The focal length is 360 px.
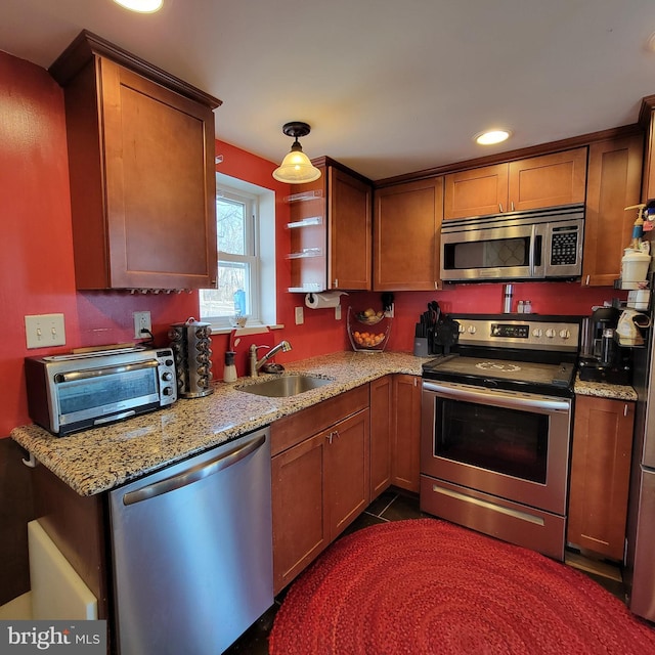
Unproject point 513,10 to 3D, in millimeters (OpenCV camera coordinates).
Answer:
(567, -967, 1091)

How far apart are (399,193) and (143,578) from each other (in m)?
2.53

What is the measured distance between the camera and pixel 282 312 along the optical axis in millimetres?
2402

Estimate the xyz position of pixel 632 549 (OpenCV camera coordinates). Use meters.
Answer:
(1.29, 0.94, 1.51)

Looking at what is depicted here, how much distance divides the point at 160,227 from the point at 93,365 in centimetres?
57

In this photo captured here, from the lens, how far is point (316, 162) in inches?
88.2

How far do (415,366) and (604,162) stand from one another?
1.51 meters

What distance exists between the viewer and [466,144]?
81.2 inches

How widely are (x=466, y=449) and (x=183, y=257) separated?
1793 mm

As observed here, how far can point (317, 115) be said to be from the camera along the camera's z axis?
1.71 metres

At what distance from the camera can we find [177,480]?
3.53 ft

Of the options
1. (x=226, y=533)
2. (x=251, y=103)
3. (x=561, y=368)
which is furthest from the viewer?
(x=561, y=368)

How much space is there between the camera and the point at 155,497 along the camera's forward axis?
3.39 ft

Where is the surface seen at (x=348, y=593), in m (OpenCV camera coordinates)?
(0.09, 1.18, 1.58)

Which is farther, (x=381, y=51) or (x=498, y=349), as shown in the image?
(x=498, y=349)

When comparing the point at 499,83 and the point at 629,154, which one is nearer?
the point at 499,83

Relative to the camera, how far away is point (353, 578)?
5.45 feet

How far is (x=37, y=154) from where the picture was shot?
131cm

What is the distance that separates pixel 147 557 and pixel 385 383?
153cm

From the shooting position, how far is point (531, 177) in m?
2.12

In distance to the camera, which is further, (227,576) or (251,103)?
(251,103)

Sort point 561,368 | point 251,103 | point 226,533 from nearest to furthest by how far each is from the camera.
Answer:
1. point 226,533
2. point 251,103
3. point 561,368

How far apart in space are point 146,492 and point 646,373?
1.85 m
